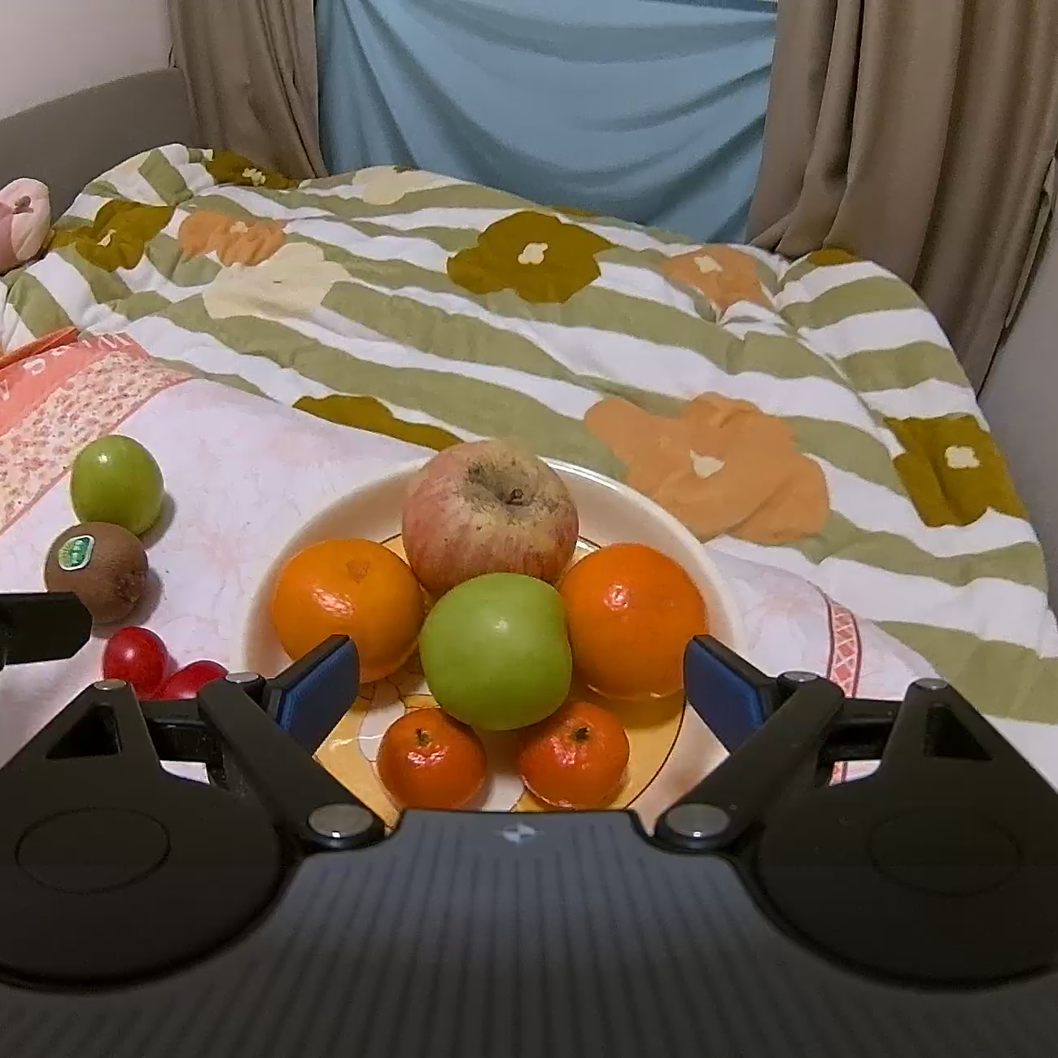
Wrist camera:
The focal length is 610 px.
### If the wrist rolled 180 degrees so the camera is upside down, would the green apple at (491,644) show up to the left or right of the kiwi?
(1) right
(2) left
(2) left

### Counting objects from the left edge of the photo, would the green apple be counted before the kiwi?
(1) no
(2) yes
(1) no

